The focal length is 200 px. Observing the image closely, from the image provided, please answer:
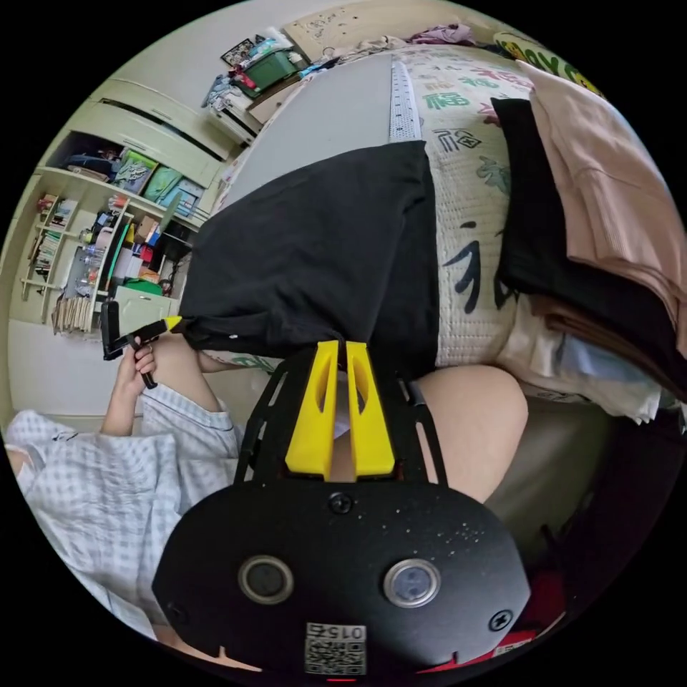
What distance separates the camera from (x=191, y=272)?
36.4cm

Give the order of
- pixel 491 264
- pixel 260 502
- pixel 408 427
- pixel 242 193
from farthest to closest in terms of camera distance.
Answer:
pixel 242 193 > pixel 491 264 > pixel 408 427 > pixel 260 502

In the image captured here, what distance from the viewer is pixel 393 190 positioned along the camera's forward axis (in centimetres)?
18.3

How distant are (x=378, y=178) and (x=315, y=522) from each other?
289mm

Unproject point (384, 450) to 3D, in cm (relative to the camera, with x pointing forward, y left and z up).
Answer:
(6.2, -1.5, -3.5)

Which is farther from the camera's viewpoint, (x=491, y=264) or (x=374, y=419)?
(x=491, y=264)

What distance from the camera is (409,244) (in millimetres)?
183

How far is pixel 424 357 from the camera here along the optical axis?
0.20 metres

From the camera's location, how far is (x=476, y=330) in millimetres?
164

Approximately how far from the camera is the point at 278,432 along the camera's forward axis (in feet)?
0.22

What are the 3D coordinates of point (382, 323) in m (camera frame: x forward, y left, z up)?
(0.195, -0.040, 0.022)

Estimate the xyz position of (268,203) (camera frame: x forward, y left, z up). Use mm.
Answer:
(273, 121, 238)

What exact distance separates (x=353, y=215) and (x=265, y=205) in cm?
18.6

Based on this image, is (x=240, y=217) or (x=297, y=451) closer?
(x=297, y=451)

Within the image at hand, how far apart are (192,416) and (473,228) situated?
1.868 ft

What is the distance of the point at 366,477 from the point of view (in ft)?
0.19

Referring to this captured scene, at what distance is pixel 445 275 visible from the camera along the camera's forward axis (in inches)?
6.84

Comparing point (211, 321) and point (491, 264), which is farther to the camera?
point (211, 321)

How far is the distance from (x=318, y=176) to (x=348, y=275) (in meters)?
0.18

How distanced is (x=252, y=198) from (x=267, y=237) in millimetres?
145

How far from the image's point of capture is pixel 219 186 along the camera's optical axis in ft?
5.12

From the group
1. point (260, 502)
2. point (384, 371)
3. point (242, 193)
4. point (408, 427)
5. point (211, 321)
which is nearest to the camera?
point (260, 502)

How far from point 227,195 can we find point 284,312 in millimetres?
491
